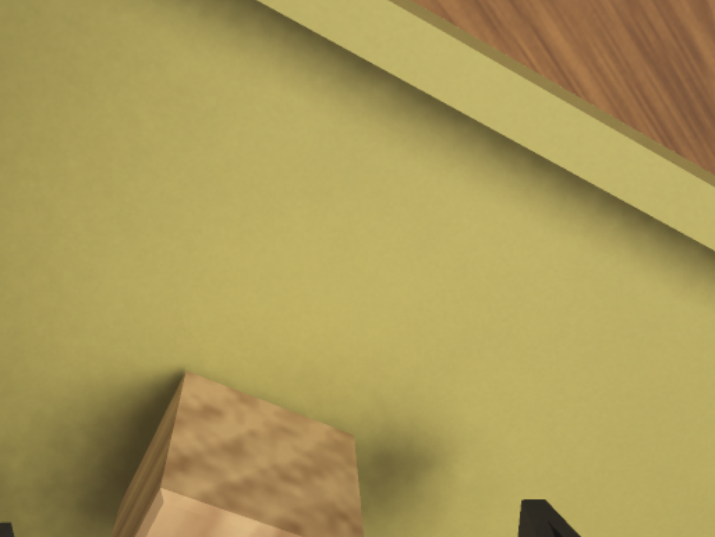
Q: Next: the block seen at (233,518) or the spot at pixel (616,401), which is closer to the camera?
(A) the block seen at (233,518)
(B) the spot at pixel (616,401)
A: A
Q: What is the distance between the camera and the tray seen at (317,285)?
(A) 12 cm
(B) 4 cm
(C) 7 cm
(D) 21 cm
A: A
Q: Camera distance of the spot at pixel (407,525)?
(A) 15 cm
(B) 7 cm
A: A
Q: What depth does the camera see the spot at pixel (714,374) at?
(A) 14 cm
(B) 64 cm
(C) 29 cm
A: A
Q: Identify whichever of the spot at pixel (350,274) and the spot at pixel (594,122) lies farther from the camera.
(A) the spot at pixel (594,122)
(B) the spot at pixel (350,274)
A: B
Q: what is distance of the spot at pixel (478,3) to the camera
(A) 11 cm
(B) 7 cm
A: A
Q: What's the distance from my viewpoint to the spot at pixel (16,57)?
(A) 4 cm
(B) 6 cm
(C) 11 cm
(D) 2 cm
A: C
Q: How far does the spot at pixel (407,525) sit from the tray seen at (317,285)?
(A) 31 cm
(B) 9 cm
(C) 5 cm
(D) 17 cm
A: C
